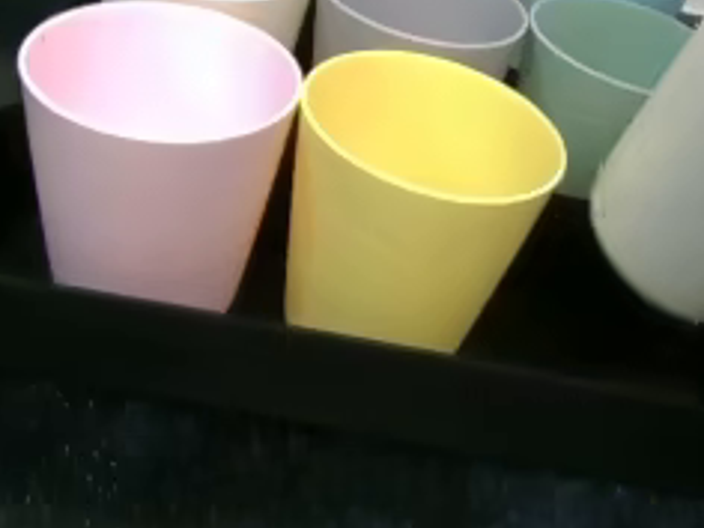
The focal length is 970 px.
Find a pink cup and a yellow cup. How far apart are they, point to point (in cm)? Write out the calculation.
Pink cup: at (162, 82), depth ≈ 30.9 cm
Yellow cup: at (389, 198), depth ≈ 26.2 cm
Offset across the image ≈ 8.1 cm
Depth offset = 30.9 − 26.2 = 4.7 cm
Total distance = √(offset across the image² + depth offset²) = √(8.1² + 4.7²) = 9.4 cm
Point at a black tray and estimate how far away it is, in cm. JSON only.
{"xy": [613, 392], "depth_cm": 28.1}
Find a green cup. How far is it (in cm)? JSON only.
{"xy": [595, 22], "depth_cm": 42.1}
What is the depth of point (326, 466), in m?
0.285
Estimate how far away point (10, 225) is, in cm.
33.8
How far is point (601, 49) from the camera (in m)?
0.425
